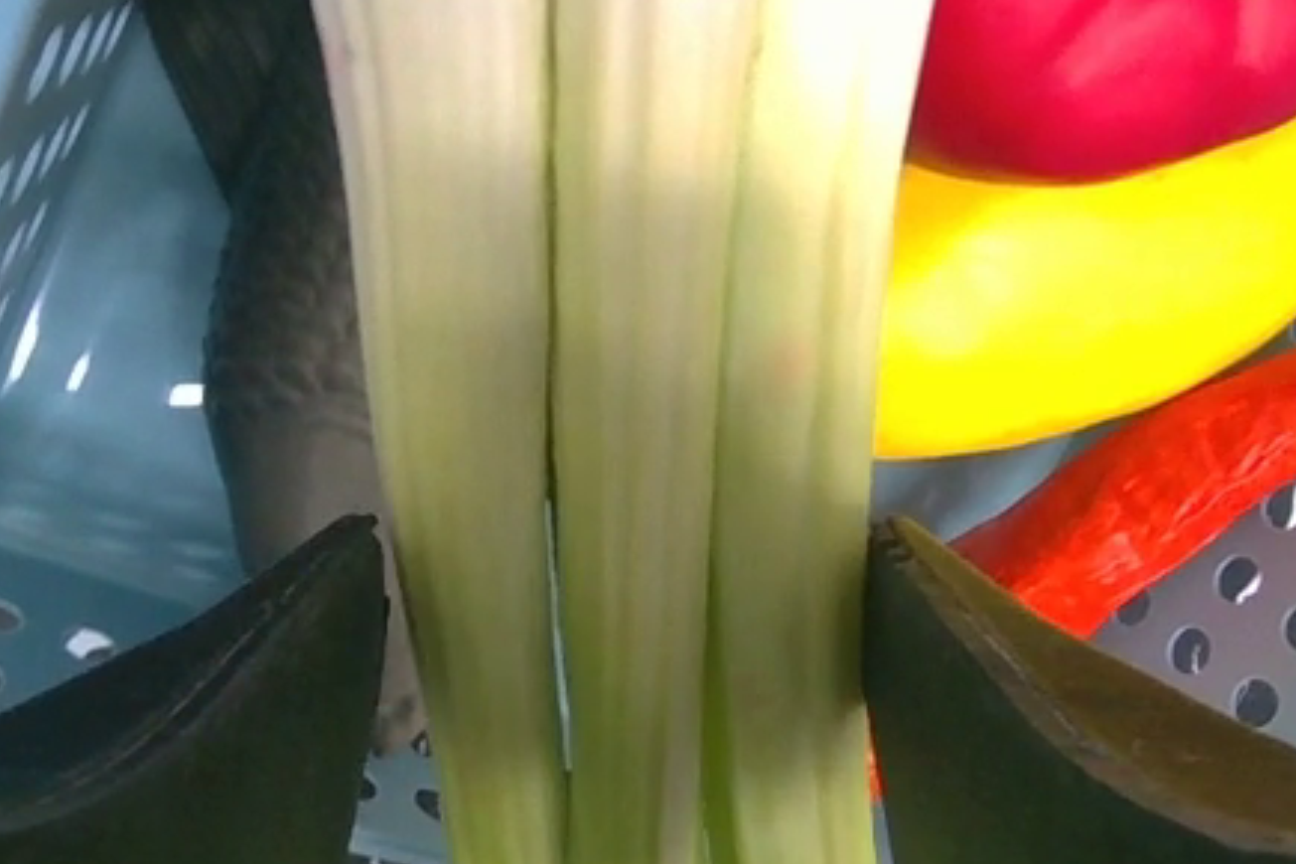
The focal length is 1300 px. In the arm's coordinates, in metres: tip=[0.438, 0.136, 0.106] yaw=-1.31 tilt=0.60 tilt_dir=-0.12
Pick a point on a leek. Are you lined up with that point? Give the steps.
Leek: pixel (621, 96)
Spot straight below the gripper: (617, 539)
Gap right in the image: about -0.007 m
Gap up in the image: about 0.054 m
Image right, in the arm's axes = (cos(yaw), sin(yaw)) = (cos(-1.31), sin(-1.31)) = (0.258, -0.966)
Image up, in the arm's axes = (-sin(yaw), cos(yaw)) = (0.966, 0.258)
Move = gap right * image right + gap up * image up = -0.007 * (0.258, -0.966) + 0.054 * (0.966, 0.258) = (0.050, 0.021) m
Target = tip + move = (0.438, 0.136) + (0.050, 0.021) = (0.488, 0.157) m
Distance to move = sqrt(0.050^2 + 0.021^2) = 0.054 m
Lined up (within 0.02 m)? 0.054 >= 0.02, so no
